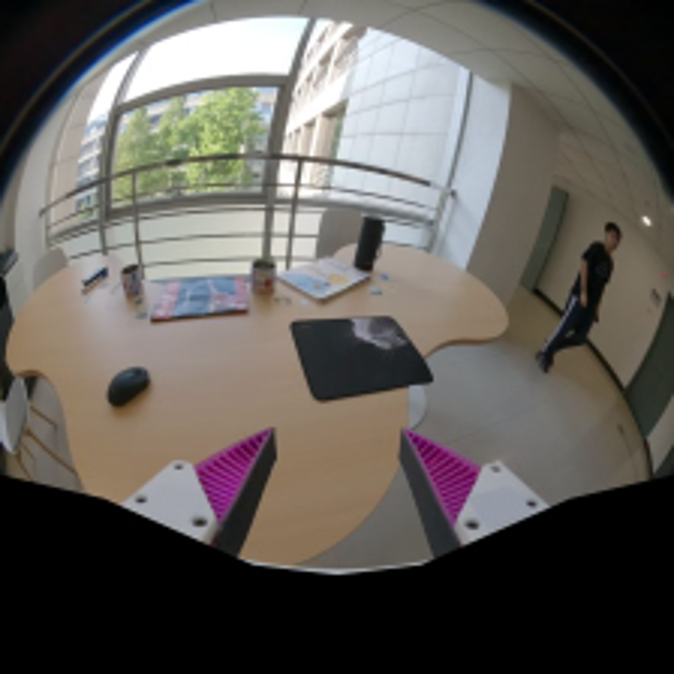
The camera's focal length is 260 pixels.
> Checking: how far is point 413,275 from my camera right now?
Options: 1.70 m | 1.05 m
1.05 m
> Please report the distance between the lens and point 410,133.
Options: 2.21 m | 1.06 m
2.21 m
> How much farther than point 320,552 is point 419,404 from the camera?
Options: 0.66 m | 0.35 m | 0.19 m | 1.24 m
1.24 m
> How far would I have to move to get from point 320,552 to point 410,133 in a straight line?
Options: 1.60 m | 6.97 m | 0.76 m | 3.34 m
3.34 m
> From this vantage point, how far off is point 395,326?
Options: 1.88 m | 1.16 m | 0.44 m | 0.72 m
0.72 m
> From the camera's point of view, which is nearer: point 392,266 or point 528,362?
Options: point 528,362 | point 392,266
point 392,266
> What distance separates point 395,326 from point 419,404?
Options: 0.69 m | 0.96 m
0.96 m
